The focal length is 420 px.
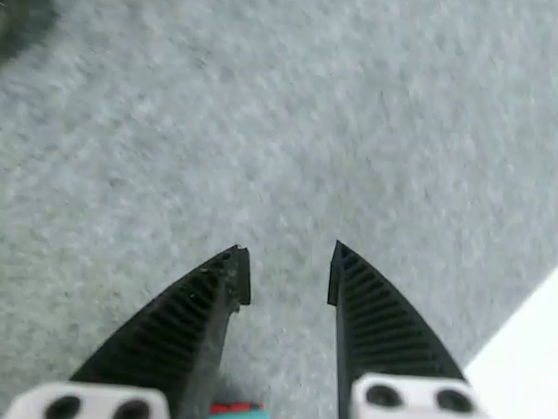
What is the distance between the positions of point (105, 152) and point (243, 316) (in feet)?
0.436

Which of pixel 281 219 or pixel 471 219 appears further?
pixel 471 219

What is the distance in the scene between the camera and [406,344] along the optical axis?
9.3 centimetres

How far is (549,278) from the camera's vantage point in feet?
1.229

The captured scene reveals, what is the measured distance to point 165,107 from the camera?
8.55 inches

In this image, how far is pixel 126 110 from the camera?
0.209m

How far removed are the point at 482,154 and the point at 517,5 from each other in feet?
0.362

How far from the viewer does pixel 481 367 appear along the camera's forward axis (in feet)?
1.213

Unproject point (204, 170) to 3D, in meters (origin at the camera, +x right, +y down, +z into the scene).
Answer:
(-0.042, -0.022, 0.235)

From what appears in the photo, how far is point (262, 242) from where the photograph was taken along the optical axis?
0.264 meters

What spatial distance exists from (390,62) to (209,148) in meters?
0.132

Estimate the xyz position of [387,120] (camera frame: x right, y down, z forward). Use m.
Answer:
(0.073, -0.060, 0.282)

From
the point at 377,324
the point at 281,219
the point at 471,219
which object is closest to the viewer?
the point at 377,324

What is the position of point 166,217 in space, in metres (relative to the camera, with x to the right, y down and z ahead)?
(-0.062, 0.005, 0.232)

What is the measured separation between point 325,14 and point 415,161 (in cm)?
12.1

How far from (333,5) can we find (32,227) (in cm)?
20.2

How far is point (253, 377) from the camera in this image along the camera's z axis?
288mm

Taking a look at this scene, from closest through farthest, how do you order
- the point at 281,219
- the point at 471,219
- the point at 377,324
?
the point at 377,324, the point at 281,219, the point at 471,219

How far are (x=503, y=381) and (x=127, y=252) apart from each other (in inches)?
12.82

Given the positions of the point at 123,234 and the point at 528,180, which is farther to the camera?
the point at 528,180

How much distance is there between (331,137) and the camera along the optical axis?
266mm

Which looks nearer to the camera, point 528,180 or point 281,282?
point 281,282

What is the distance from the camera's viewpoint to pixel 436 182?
318mm
